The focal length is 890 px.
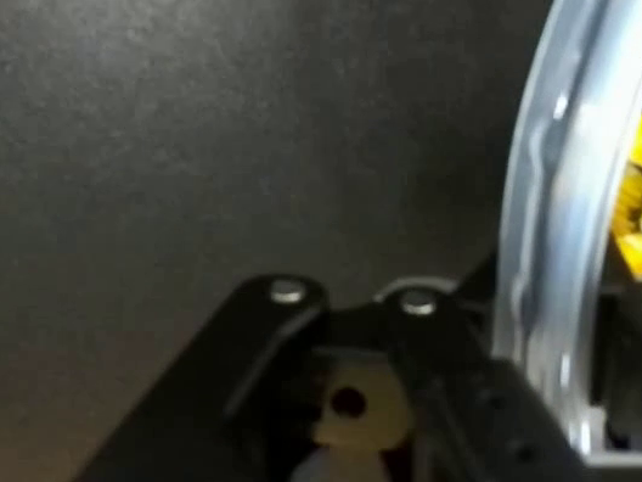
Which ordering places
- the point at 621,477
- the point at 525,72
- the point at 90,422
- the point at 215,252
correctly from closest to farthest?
the point at 621,477
the point at 525,72
the point at 215,252
the point at 90,422

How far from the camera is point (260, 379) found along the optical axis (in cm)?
11.1

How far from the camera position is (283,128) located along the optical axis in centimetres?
19.9

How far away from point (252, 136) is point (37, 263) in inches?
2.44

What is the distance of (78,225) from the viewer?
0.214 meters

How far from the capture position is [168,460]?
0.318 feet

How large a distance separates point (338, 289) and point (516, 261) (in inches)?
3.31

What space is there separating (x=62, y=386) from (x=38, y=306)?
0.022 metres

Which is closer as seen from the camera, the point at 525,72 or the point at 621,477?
the point at 621,477

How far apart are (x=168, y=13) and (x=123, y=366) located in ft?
0.287

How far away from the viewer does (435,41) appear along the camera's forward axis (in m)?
0.188

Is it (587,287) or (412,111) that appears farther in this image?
(412,111)

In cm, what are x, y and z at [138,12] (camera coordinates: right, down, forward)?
(-3.9, -5.0, 19.5)

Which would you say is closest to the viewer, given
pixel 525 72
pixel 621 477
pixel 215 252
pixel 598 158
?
pixel 621 477

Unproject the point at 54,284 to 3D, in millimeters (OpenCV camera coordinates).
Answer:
(-63, 10, 220)

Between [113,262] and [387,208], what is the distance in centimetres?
6.6

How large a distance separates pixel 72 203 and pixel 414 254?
0.263 ft

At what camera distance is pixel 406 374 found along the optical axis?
11.1 centimetres

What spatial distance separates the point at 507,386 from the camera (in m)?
0.100

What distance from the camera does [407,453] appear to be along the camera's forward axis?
122 mm

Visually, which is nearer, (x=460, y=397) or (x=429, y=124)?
(x=460, y=397)

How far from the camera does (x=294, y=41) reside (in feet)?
0.630

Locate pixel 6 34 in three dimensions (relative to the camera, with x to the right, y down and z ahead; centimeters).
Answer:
(-6.9, -4.6, 20.0)
